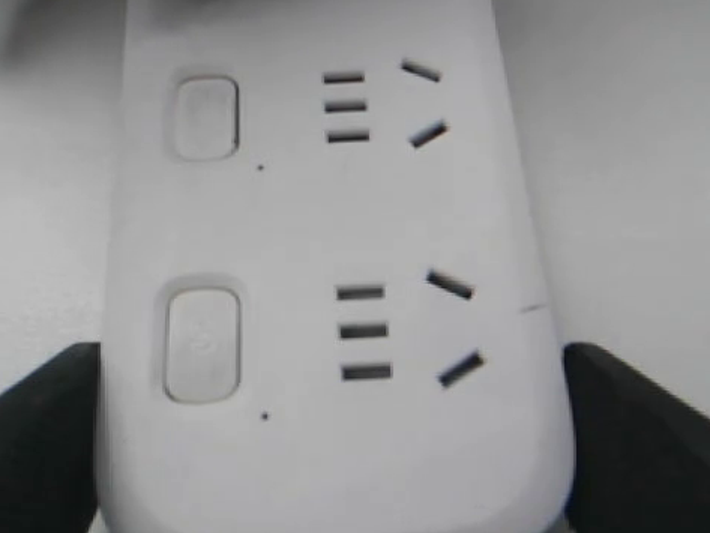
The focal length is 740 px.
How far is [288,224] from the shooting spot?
4.45 inches

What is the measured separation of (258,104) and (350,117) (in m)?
0.01

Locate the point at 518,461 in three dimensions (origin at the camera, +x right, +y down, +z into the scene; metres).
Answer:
(0.022, 0.026, 0.102)

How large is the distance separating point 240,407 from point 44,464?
2.6 cm

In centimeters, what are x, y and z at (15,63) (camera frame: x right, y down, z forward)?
(-7.9, -4.7, 17.0)

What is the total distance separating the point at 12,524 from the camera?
0.09 metres

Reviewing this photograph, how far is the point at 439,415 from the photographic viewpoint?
0.339 ft

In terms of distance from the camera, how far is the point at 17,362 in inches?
5.63

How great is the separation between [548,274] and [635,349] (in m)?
0.02

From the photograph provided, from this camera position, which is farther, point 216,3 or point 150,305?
point 216,3

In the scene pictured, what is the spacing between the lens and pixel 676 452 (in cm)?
9.0

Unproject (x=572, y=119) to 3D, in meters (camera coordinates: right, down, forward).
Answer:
(0.048, -0.032, 0.163)

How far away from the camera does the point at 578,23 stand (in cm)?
17.3

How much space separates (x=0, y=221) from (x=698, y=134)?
150 millimetres

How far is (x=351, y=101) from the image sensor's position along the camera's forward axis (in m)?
0.12

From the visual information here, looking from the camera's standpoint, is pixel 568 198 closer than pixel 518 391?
No

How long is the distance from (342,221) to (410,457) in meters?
0.04

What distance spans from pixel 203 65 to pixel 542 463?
8.2 cm

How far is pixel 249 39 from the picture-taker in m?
0.13

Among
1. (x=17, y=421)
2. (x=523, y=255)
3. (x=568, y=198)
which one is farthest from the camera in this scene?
(x=568, y=198)

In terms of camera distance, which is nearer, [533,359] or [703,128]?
[533,359]

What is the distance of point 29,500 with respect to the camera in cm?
9.3

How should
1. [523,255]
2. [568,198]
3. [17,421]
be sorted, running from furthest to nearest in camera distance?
[568,198] → [523,255] → [17,421]
